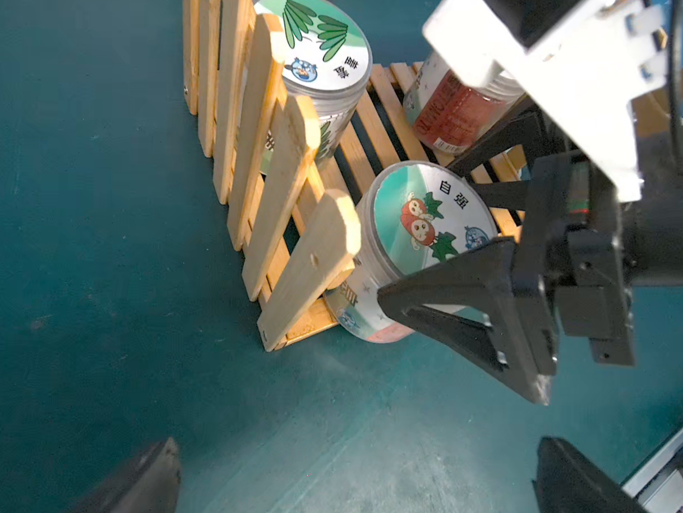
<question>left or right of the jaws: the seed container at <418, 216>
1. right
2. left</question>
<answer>1</answer>
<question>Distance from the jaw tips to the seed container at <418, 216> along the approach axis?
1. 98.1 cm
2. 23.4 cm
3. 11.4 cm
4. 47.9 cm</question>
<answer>3</answer>
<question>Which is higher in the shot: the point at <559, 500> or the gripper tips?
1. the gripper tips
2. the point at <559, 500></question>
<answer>1</answer>
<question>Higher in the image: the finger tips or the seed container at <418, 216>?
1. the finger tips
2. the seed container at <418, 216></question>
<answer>2</answer>
